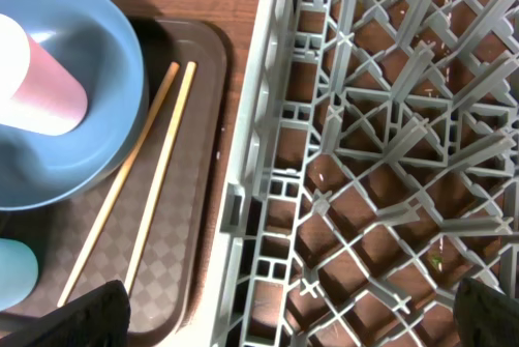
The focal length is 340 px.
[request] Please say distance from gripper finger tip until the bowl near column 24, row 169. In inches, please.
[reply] Approximately 12.8 inches.
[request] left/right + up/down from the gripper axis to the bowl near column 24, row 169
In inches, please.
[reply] You'd move 9.6 inches to the left and 1.7 inches down.
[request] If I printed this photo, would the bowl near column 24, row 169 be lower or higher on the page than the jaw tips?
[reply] The bowl near column 24, row 169 is higher in the photo.
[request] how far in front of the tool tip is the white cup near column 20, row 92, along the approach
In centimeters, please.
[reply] Around 16.6 centimeters to go.
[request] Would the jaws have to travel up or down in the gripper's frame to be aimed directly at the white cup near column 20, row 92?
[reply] Shift up.
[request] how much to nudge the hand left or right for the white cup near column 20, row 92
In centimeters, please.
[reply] That's 18.6 centimeters to the left.
